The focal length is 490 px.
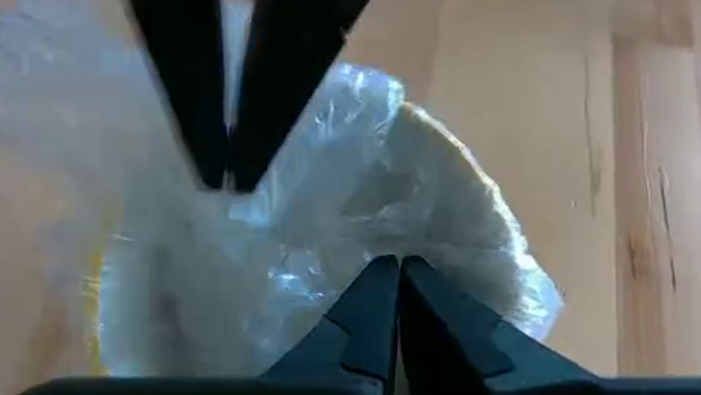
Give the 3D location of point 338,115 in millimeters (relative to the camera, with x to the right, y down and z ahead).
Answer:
(-3, -21, 125)

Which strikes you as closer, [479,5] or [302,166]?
[302,166]

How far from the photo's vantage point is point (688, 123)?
19.4 cm

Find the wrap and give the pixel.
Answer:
(335, 268)

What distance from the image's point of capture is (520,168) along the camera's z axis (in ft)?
0.595

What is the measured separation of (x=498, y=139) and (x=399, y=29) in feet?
0.200

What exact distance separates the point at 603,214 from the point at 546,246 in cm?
2.7

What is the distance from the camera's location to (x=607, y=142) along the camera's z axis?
188 millimetres

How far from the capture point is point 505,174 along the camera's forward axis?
7.11 inches

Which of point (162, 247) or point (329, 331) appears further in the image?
point (162, 247)

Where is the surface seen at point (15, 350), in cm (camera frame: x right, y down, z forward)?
(-10.4, 4.8, 15.1)

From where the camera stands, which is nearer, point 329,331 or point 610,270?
point 329,331

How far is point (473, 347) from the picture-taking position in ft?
0.211

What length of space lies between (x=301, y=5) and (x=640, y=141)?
17.3 cm

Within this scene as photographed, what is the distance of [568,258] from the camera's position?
0.567 feet

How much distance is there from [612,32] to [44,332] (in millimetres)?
244

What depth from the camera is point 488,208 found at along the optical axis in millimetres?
110

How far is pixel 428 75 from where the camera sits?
0.190 meters
